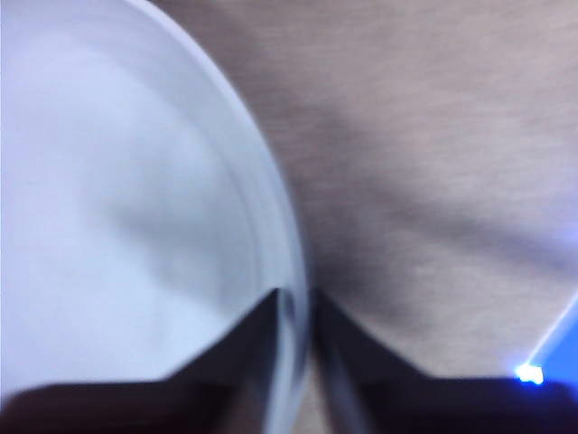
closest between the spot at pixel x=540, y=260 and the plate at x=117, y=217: The spot at pixel x=540, y=260
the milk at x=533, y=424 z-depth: Not in this picture
